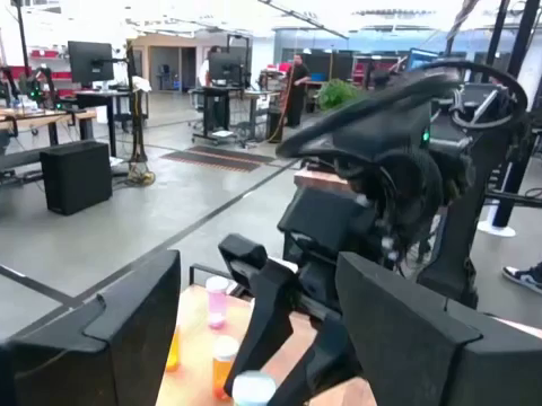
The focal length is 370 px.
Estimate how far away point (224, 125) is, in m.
5.904
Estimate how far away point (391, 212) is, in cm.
22.7
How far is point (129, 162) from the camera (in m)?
4.248
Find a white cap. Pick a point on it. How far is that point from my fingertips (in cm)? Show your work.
Where the fingertips would meet: at (266, 269), depth ~ 11.0 cm
White cap: at (254, 384), depth ~ 22.4 cm
Forward = object depth - fingertip depth = 22.4 - 11.0 = 11.4 cm
Right of the fingertips ~ 0.3 cm
Down from the fingertips ~ 9.0 cm
Distance = sqrt(forward**2 + right**2 + down**2) = sqrt(11.4**2 + 0.3**2 + 9.0**2) = 14.5 cm
